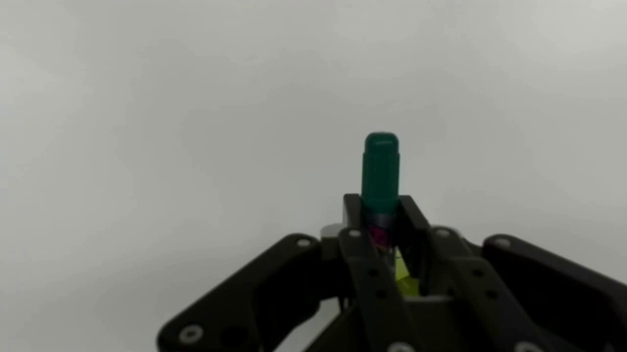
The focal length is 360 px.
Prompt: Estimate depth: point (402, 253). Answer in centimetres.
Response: Close to 15.8 centimetres.

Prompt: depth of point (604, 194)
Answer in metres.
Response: The depth is 0.339 metres.

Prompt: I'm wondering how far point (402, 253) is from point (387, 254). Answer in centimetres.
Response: ~0.7 centimetres

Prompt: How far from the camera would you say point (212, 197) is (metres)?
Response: I'd estimate 0.314 metres.

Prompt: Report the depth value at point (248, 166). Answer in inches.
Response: 12.3 inches, roughly.

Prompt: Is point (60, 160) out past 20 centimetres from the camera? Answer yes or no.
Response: yes

